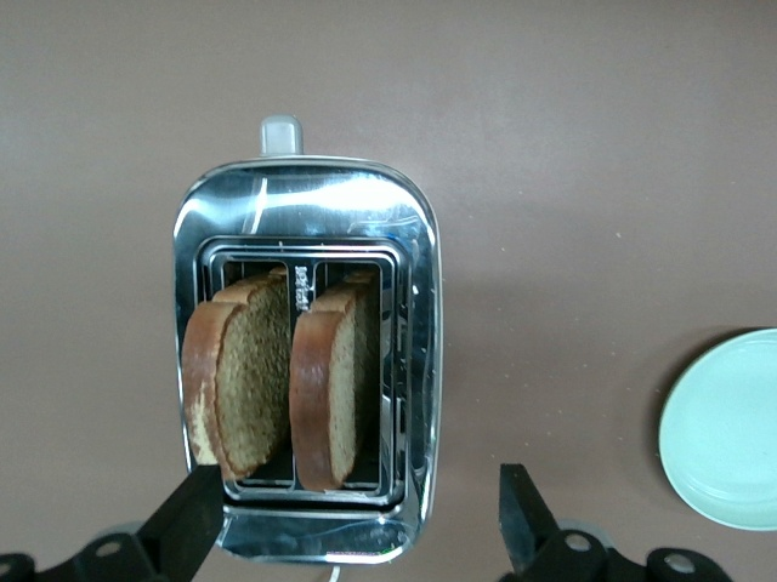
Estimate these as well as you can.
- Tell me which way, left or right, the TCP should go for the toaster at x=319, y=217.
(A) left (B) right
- (A)
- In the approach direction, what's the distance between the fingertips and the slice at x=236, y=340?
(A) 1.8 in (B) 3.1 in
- (B)
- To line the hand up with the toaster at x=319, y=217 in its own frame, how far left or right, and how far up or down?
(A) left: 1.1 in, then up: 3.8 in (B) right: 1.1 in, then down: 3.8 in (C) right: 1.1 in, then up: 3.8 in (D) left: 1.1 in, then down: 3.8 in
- (A)
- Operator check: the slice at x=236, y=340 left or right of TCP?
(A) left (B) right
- (A)
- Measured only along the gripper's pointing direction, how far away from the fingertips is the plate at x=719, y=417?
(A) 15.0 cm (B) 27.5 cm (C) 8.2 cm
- (B)
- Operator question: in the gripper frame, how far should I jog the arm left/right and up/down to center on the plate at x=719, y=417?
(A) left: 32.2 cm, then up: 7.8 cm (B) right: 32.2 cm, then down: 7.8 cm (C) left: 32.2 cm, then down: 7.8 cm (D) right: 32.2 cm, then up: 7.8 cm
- (B)
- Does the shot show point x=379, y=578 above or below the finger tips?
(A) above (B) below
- (B)
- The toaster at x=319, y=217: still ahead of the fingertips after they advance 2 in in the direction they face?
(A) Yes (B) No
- (A)
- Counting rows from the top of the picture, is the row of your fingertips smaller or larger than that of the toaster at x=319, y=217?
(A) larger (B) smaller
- (A)
